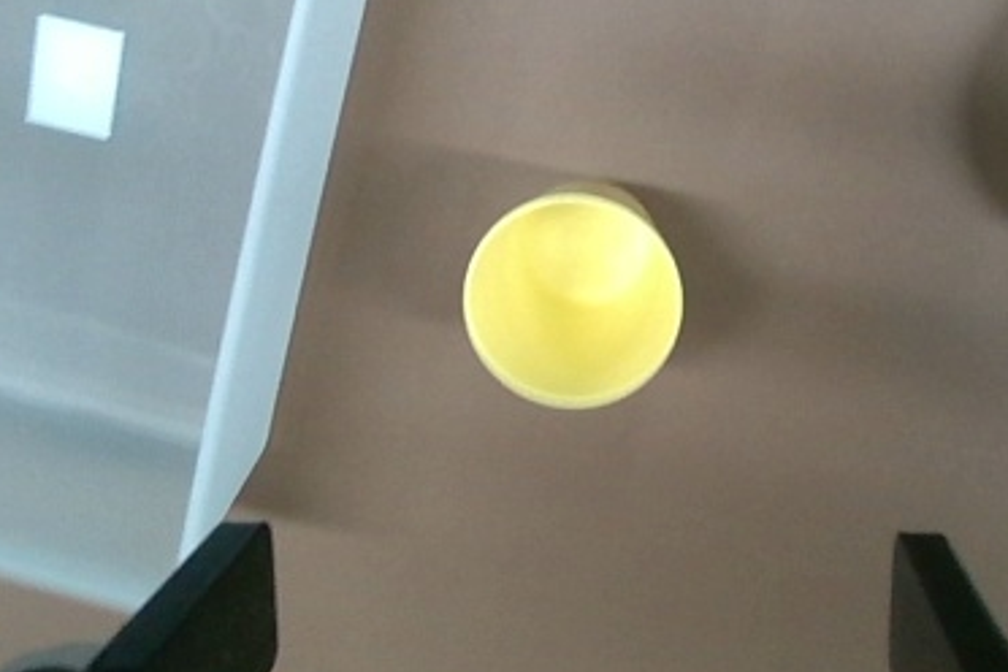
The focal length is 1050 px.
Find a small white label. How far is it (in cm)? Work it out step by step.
Position in the image: (79, 58)
Edges: (65, 131), (82, 21)
Apparent size = sqrt((82 - 65)**2 + (131 - 21)**2) = 111 px
Physical size ~ 4.7 cm
Depth = focal length * physical size / apparent size = 1050 * 4.7 / 111 = 44.5 cm
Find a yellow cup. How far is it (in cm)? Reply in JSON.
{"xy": [573, 291], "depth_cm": 44.9}
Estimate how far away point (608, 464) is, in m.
0.468
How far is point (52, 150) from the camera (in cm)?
44.0
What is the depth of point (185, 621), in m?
0.122
